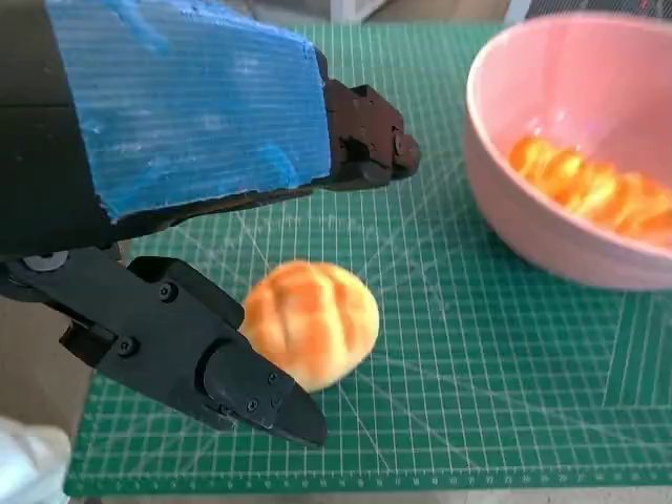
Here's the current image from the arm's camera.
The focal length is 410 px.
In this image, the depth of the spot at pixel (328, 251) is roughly 28.8 centimeters.
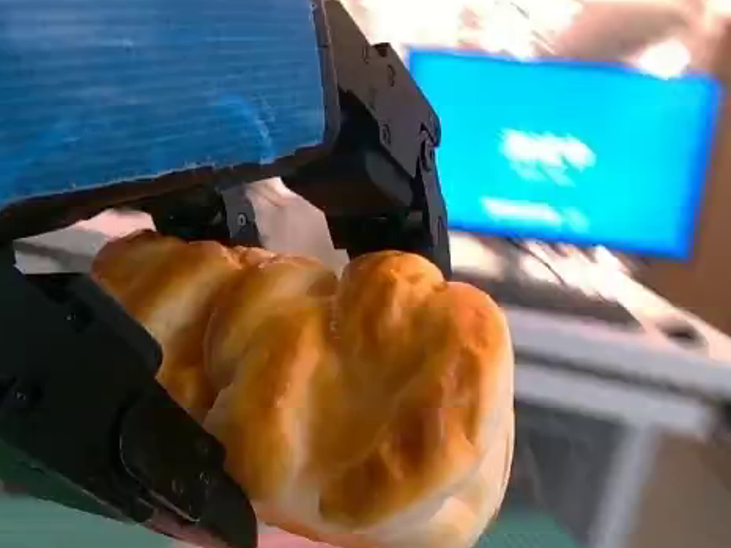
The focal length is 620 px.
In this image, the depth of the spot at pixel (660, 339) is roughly 110.1 centimeters.
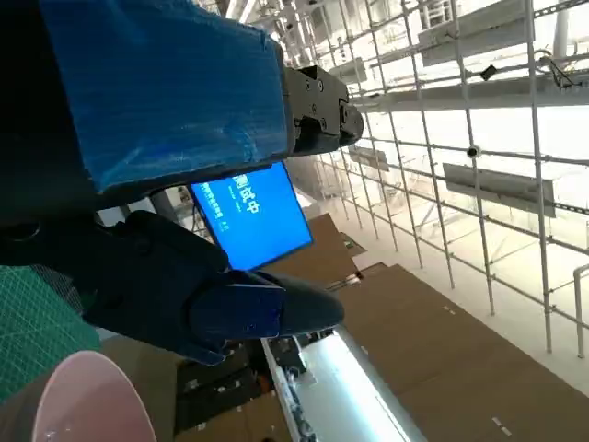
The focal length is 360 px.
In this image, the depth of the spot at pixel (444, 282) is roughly 371.1 centimeters.
